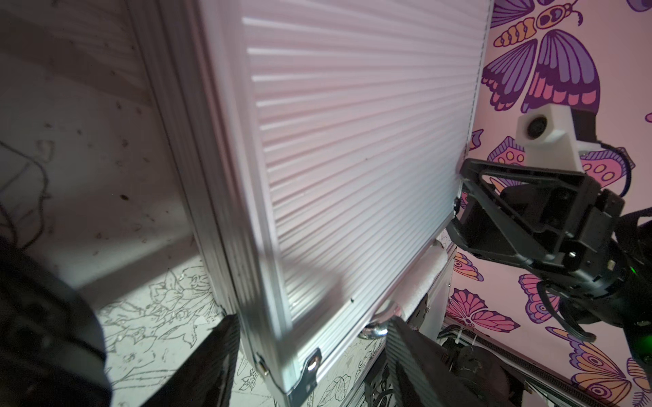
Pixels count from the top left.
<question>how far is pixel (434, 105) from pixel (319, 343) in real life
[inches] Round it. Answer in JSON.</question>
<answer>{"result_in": 5}</answer>
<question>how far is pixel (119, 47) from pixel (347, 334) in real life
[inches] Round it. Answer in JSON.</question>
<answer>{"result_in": 6}</answer>
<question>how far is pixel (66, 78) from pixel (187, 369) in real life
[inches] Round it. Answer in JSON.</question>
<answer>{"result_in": 4}</answer>
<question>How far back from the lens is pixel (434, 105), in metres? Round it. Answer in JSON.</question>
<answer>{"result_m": 0.12}</answer>
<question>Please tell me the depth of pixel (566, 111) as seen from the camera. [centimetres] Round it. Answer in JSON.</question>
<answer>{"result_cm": 20}</answer>
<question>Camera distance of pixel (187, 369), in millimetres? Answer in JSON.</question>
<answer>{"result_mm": 66}</answer>
